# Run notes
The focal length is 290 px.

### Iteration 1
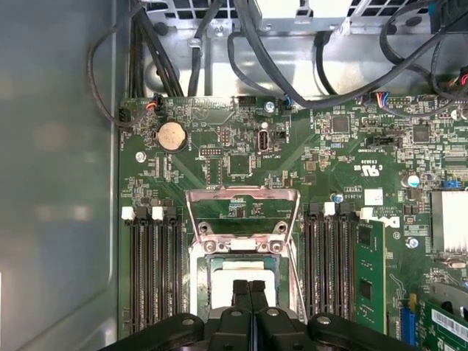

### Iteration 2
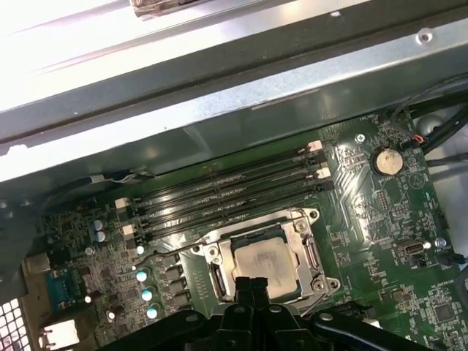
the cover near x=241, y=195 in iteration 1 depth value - 21.0 centimeters.
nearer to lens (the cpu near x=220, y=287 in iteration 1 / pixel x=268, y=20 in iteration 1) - Pixel x=268, y=20 in iteration 1.
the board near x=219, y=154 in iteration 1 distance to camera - 21.3 centimeters.
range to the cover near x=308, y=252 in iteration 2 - 21.7 centimeters.
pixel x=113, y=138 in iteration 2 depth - 7.9 centimeters.
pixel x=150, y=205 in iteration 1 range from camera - 21.1 centimeters.
